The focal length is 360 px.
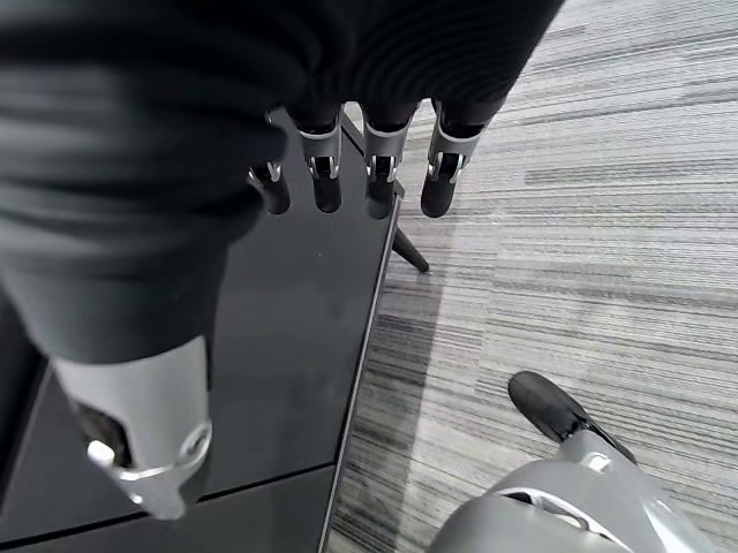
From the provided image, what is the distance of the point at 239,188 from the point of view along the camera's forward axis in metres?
0.066

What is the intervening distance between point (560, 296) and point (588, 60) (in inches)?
16.95

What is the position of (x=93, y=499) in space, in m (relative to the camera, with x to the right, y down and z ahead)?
(-0.161, 0.129, 0.229)

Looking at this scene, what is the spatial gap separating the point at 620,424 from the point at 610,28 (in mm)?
660

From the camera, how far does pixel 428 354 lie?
2.110ft

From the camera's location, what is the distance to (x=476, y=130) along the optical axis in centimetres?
12.0

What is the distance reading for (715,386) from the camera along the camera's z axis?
44.5 cm

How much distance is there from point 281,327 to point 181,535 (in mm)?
179

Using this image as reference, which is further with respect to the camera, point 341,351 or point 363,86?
point 341,351

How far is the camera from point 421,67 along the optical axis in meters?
0.078

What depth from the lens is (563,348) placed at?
540mm

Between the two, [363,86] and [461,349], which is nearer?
[363,86]

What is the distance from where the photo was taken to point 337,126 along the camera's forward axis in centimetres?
13.6

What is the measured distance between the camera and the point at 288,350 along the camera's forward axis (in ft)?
1.178

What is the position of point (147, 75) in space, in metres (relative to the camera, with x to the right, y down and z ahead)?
(-0.025, -0.027, 0.045)

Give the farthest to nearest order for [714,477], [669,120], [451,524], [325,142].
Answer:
[669,120] > [714,477] > [451,524] > [325,142]

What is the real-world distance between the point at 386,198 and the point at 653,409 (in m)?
0.508
